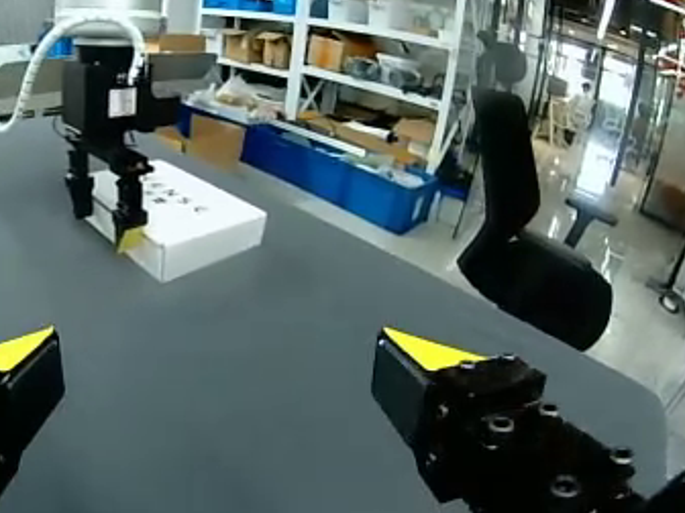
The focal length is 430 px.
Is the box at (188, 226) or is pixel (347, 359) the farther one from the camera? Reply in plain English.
The box at (188, 226) is more distant.
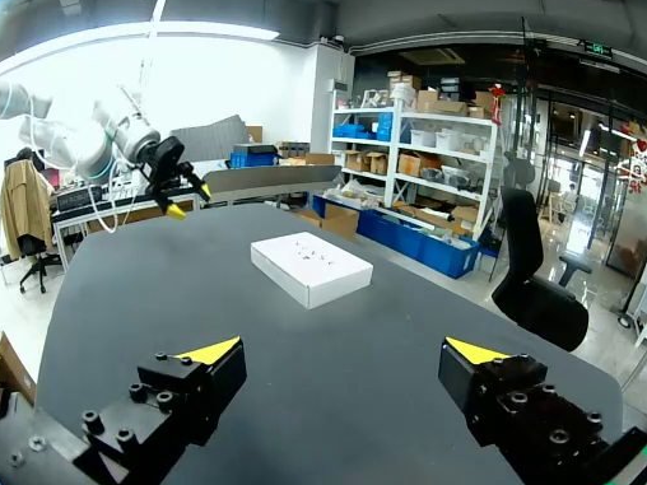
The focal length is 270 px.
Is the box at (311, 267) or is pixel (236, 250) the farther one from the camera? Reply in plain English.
Pixel (236, 250) is more distant.
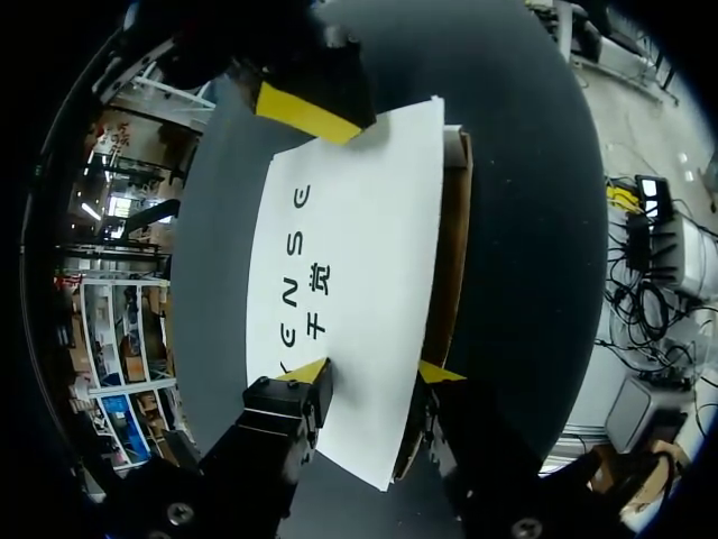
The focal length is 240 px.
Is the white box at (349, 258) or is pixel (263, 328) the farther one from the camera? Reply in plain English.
Pixel (263, 328) is more distant.
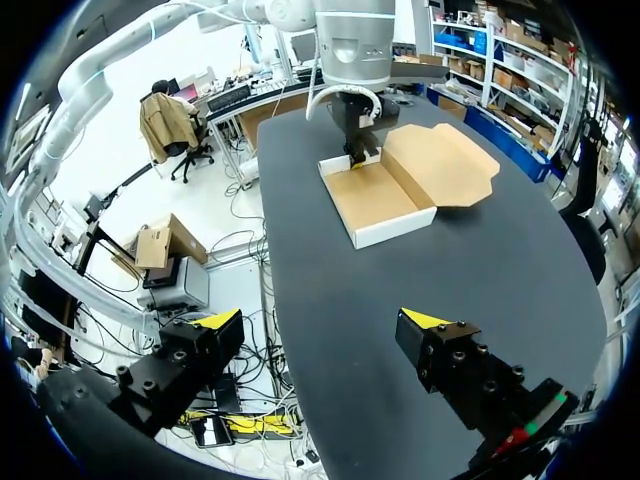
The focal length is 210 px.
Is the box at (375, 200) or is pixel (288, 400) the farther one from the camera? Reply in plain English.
Pixel (288, 400) is more distant.
